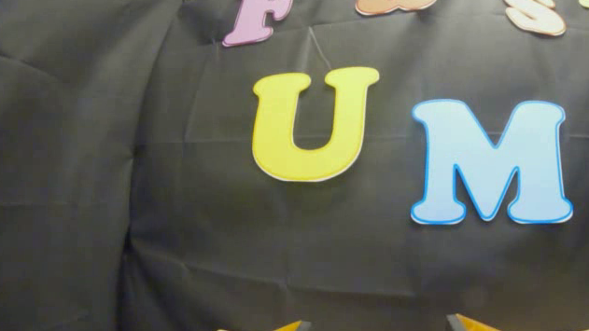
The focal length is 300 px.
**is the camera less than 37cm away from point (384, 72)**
no

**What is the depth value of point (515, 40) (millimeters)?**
Approximately 611mm.

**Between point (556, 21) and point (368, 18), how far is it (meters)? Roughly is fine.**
I'd say 0.62m.

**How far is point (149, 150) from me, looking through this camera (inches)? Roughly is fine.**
41in from the camera.

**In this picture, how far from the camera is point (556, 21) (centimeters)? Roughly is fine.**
I'd estimate 56cm.

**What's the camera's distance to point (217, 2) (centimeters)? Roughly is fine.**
Point (217, 2) sits about 112cm away.

